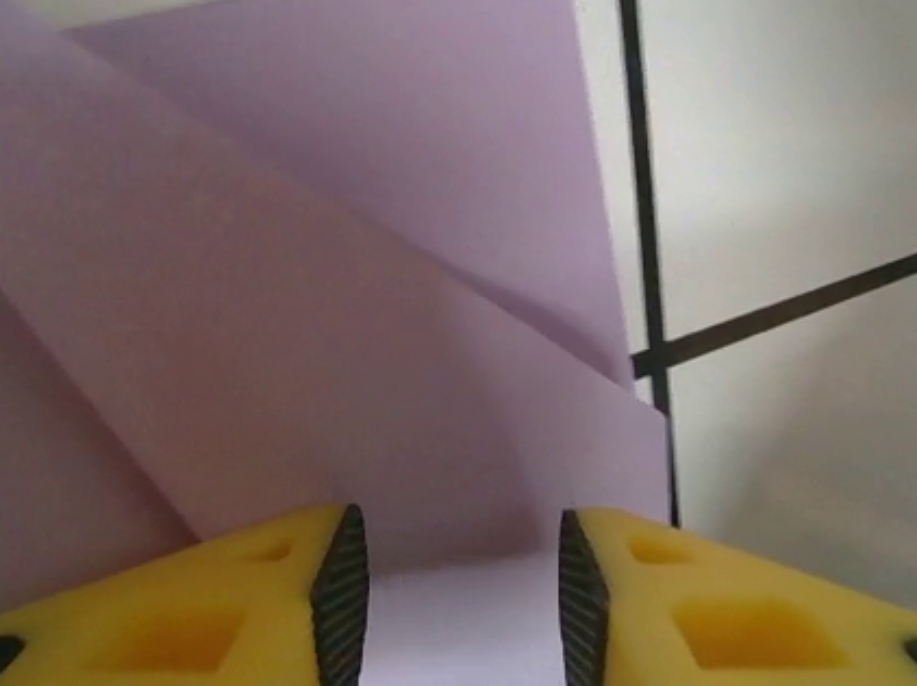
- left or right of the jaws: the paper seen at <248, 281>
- Left
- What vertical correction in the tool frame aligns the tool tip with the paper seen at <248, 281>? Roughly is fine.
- 1 inch up
